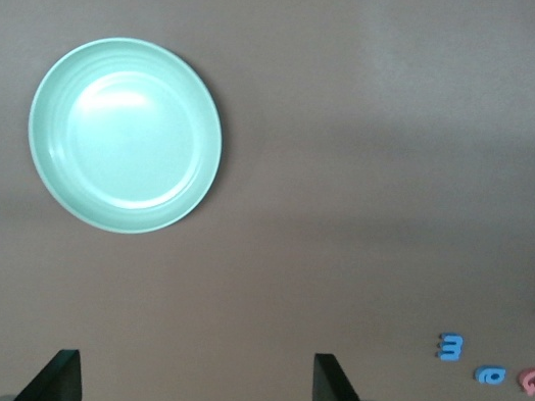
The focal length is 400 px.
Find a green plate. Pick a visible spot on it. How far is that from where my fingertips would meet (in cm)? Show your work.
Where the fingertips would meet: pixel (197, 372), depth ≈ 16.4 cm
Green plate: pixel (125, 134), depth ≈ 42.9 cm
Ahead = object depth − fingertip depth = 42.9 − 16.4 = 26.5 cm
Right of the fingertips ≈ -9.6 cm
Down from the fingertips ≈ -15.8 cm
Straight-line distance = √(ahead² + right² + down²) = √(26.5² + (-9.6)² + (-15.8)²) = 32.3 cm
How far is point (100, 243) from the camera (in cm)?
47.2
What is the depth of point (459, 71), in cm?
41.2
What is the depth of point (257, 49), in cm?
40.7
